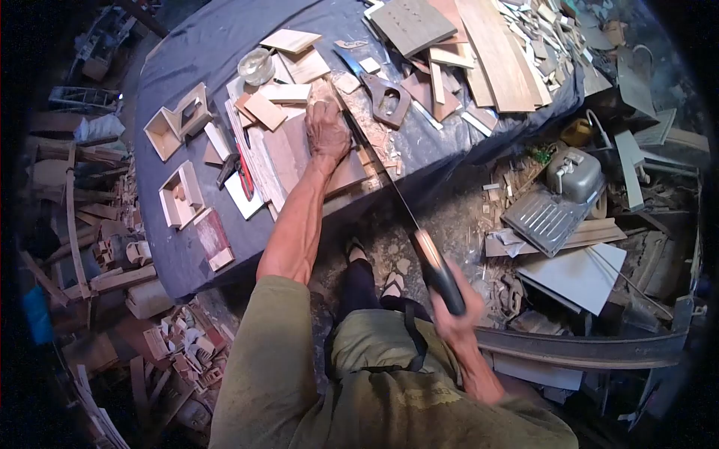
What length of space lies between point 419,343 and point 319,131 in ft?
1.552

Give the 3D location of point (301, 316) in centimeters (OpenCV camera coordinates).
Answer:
(-6.8, 9.7, 21.5)

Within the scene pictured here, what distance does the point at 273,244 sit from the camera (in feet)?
0.870

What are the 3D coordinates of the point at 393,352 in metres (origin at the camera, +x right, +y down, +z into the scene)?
(0.053, 0.261, 0.406)

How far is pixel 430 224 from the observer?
4.189 feet

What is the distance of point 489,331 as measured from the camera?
3.590ft

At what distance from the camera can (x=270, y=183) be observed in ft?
1.475

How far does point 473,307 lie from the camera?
282 mm

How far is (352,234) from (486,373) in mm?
1030

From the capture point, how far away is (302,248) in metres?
0.291

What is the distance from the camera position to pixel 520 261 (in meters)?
1.202

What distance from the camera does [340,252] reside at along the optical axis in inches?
51.94

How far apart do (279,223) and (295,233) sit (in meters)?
0.027

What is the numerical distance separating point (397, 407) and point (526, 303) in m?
1.462

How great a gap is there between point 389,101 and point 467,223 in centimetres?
99.6

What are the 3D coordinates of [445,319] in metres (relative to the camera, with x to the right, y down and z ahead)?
(0.106, 0.132, 0.280)

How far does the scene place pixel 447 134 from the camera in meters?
0.481

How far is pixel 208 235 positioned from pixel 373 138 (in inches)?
17.81
